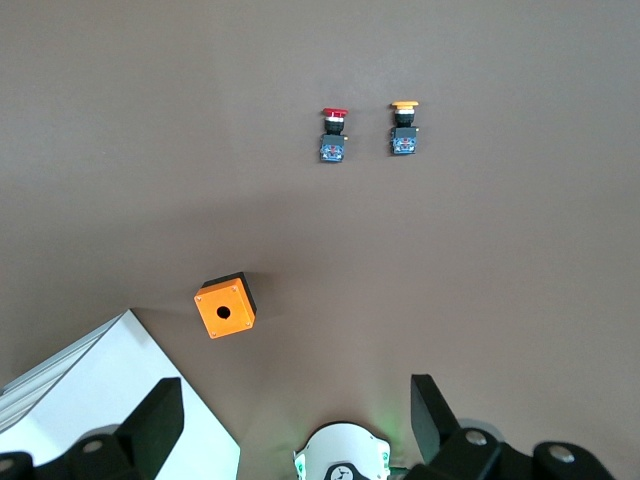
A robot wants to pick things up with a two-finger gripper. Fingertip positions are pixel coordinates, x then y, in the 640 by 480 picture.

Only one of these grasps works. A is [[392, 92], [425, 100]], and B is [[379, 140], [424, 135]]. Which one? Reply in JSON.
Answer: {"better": "B", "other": "slips"}

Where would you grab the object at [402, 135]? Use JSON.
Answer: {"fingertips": [[384, 128], [420, 128]]}

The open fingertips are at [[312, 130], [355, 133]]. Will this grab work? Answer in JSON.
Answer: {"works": true}

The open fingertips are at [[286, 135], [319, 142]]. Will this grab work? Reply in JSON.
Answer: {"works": false, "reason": "finger_hits_object"}

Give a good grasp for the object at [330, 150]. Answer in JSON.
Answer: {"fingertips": [[316, 133], [350, 137]]}

